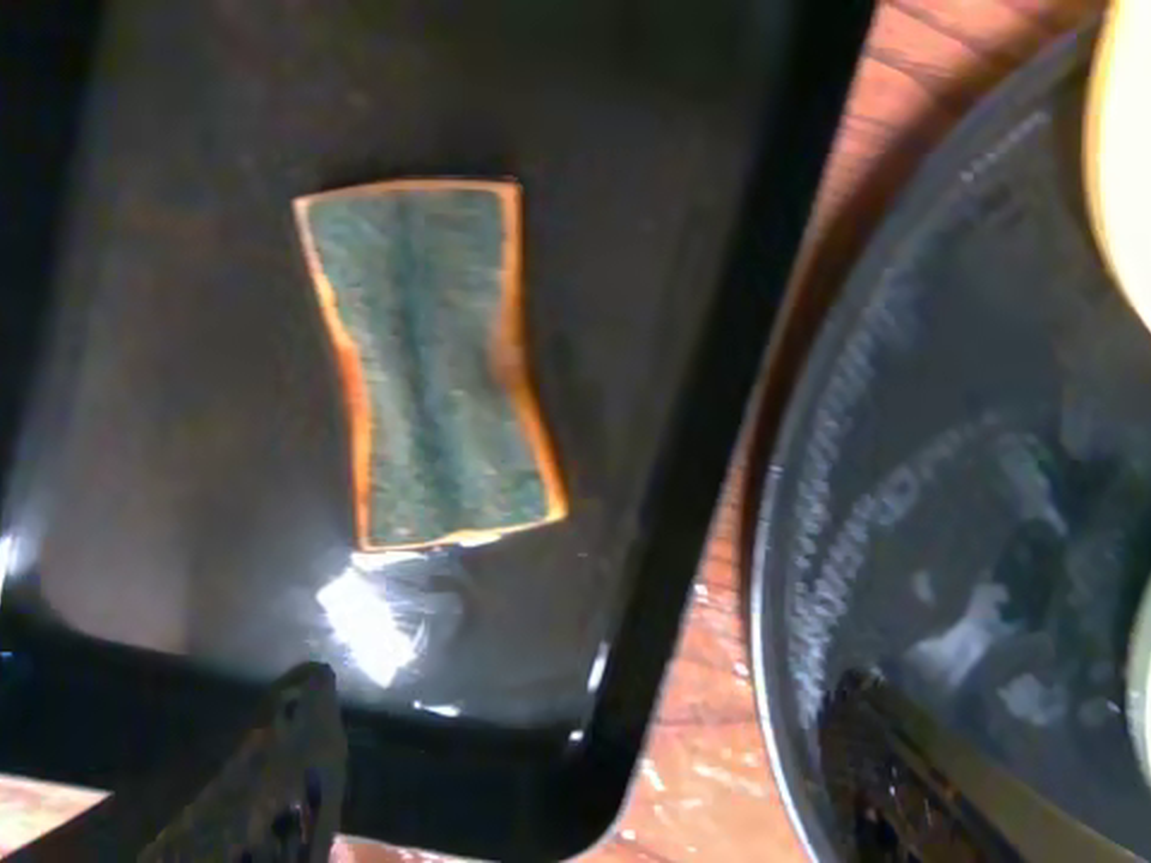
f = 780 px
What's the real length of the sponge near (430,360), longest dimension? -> Around 89 mm.
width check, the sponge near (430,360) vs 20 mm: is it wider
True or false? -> True.
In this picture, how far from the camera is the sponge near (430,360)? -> Around 190 mm.
